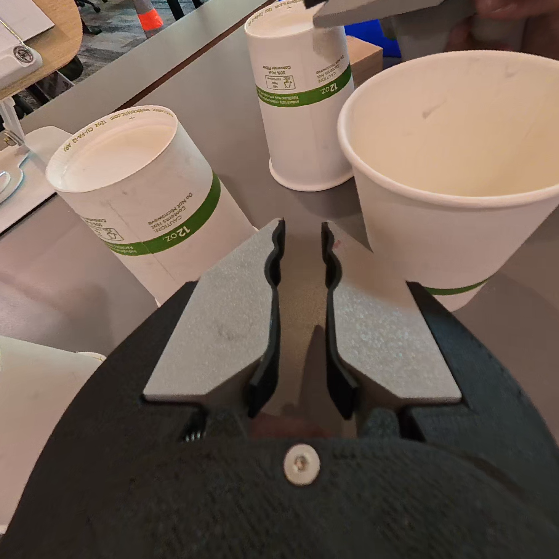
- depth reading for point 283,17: 174 millimetres.
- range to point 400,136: 136 millimetres.
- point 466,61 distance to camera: 115 millimetres.
